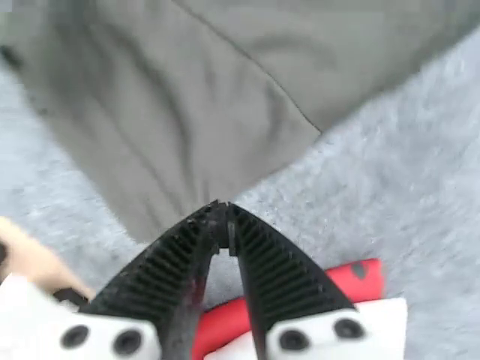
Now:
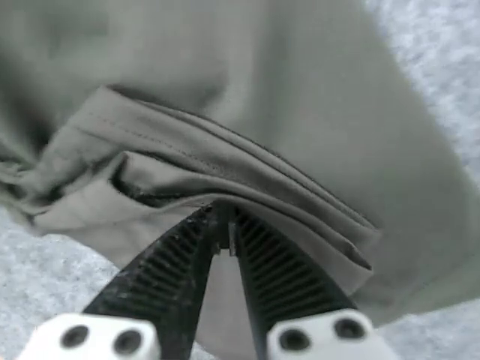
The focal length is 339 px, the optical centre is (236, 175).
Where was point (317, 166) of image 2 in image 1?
out of view
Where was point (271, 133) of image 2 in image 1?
out of view
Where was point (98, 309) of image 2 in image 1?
on the gripper
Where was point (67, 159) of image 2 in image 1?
out of view
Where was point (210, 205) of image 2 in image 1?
moved
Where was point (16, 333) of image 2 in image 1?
[11, 168]
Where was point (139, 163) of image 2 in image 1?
out of view
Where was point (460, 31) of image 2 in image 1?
out of view
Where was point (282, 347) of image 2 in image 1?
on the gripper
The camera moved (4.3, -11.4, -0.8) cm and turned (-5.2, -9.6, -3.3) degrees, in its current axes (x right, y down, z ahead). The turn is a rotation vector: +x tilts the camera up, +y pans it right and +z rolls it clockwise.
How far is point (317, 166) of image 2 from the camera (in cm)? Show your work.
In image 1: out of view, so can't triangulate
Depth ≈ 13.3 cm
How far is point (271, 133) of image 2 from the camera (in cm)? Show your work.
In image 1: out of view, so can't triangulate
Depth ≈ 12.8 cm
